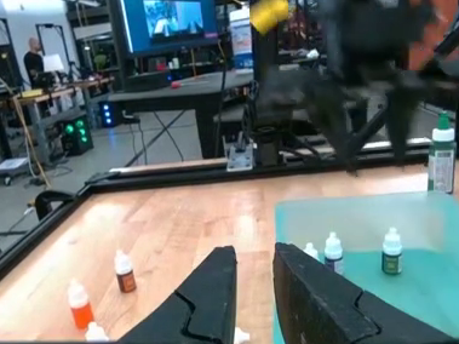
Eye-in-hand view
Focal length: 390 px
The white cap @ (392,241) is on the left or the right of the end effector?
right
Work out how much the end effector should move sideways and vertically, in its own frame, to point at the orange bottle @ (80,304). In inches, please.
left by 5.6 inches, then down by 7.3 inches
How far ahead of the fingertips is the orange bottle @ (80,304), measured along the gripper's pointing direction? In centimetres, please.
about 22.5 centimetres
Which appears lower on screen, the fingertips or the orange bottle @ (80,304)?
the orange bottle @ (80,304)
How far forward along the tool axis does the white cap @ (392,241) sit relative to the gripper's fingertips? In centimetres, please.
about 25.8 centimetres
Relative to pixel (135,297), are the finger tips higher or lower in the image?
higher
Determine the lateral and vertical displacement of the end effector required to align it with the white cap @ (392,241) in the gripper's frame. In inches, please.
right by 6.7 inches, then down by 5.2 inches
